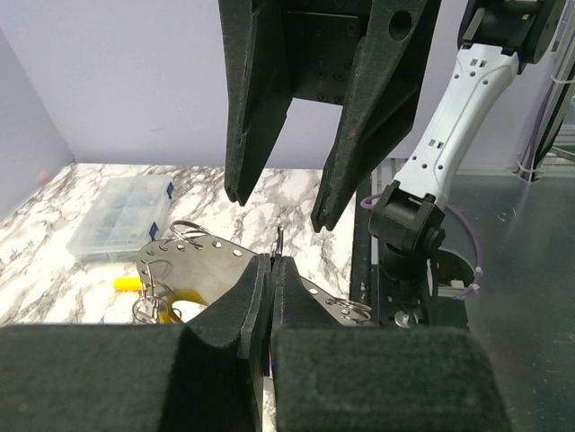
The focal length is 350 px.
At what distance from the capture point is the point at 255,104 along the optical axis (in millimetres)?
156

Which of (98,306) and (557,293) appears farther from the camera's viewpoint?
(98,306)

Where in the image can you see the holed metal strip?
(225, 265)

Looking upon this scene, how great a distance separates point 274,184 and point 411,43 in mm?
593

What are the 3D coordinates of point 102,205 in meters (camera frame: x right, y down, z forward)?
(-0.354, -0.028, 0.659)

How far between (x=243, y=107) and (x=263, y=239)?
47.0 centimetres

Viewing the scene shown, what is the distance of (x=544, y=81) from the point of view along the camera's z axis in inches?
23.34

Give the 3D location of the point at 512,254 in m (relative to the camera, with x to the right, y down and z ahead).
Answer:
(0.343, 0.052, 0.540)

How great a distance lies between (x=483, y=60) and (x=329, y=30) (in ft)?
1.091

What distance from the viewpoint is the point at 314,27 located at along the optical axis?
0.536 feet

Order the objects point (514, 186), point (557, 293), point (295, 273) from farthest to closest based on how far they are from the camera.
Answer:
point (514, 186)
point (557, 293)
point (295, 273)

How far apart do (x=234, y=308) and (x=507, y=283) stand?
52.8cm

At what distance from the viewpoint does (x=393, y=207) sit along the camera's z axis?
43.5 centimetres

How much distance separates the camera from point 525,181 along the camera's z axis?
668 mm

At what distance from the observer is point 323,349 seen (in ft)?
0.107

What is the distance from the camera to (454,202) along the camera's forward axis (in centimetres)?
64.1

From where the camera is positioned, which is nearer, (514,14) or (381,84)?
(381,84)

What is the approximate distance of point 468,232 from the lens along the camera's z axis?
58.4 cm
